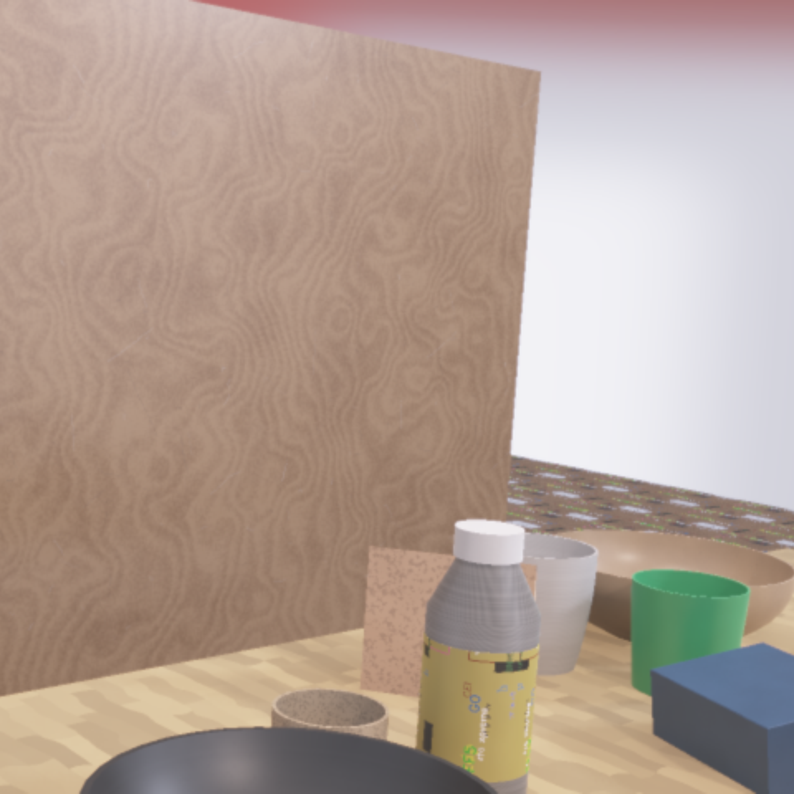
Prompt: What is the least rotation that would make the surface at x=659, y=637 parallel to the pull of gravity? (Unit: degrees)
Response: 5°

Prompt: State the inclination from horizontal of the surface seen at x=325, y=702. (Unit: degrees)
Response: 90°

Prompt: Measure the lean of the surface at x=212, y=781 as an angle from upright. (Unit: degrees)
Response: 33°

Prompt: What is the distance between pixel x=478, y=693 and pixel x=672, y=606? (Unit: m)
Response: 0.211m

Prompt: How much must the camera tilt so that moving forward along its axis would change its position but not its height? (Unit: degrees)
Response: 6°

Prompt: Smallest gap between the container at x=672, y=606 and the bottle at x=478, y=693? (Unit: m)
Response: 0.164m

